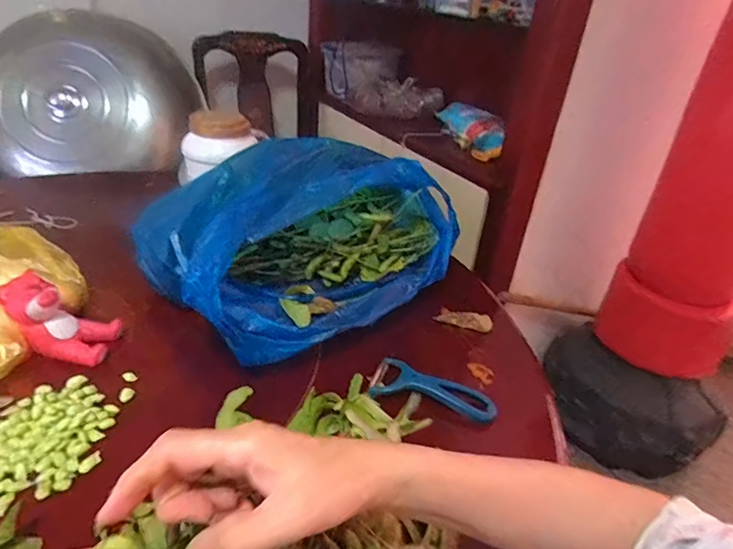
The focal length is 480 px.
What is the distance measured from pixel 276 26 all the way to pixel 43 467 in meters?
1.944

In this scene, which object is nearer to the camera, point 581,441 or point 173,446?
point 173,446

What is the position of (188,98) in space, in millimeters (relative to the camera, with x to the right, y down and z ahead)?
(-539, -533, 1443)

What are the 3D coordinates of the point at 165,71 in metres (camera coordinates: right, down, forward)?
(-0.578, -0.586, 1.375)

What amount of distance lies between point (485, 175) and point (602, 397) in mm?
716

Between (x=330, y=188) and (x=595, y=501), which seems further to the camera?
(x=330, y=188)

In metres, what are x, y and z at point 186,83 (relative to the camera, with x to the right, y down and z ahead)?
(-0.541, -0.576, 1.434)

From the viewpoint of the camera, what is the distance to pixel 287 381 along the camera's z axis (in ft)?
1.807

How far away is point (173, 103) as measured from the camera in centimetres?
140.3

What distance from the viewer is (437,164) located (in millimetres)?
1356

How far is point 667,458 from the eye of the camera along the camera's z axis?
4.440ft

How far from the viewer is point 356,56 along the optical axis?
5.646 feet

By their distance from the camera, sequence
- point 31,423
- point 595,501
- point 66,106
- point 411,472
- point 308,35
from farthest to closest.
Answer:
point 308,35 > point 66,106 > point 31,423 > point 595,501 > point 411,472

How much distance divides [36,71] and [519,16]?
123.8 centimetres

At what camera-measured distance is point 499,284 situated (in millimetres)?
1359

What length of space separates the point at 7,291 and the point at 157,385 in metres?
0.188

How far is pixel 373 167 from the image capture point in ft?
2.491

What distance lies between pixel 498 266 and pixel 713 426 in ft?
2.303

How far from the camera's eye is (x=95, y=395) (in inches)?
19.94

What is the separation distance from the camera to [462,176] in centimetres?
129.8

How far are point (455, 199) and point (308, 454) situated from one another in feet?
3.688

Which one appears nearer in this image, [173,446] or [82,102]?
[173,446]

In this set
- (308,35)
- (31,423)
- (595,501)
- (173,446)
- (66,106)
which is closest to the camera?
(173,446)
